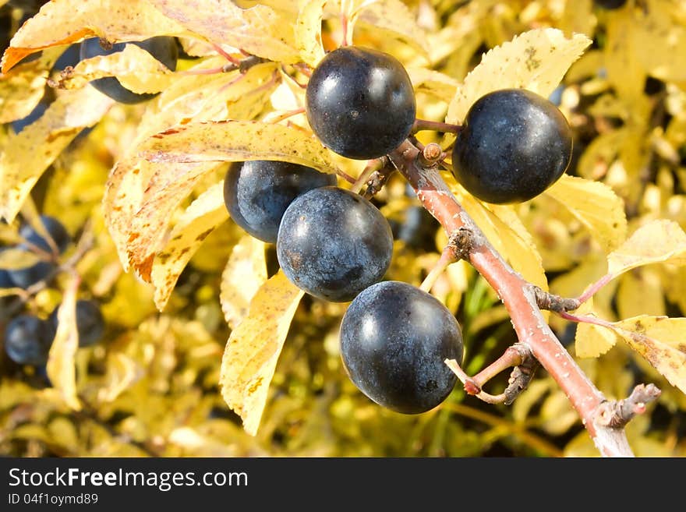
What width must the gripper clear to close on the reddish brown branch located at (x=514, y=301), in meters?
~0.003 meters
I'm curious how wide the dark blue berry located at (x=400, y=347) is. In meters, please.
~0.013 meters
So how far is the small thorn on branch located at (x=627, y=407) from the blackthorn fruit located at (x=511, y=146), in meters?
~0.038 meters
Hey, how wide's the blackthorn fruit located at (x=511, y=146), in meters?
~0.013 meters
